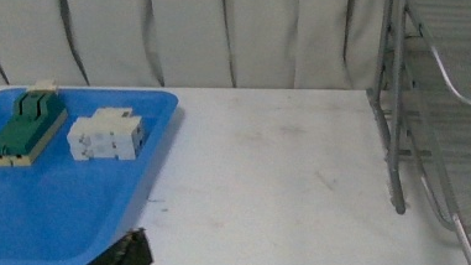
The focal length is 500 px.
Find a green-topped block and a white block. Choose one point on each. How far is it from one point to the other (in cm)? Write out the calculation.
Green-topped block: at (26, 131), depth ≈ 57.6 cm
White block: at (106, 134), depth ≈ 56.4 cm
Difference in the image plane ≈ 10.0 cm
Depth difference = 57.6 - 56.4 = 1.2 cm
Straight-line distance = √(difference in the image plane² + depth difference²) = √(10.0² + 1.2²) = 10.1 cm
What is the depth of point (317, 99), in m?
0.728
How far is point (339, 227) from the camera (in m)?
0.492
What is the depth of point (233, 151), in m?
0.606
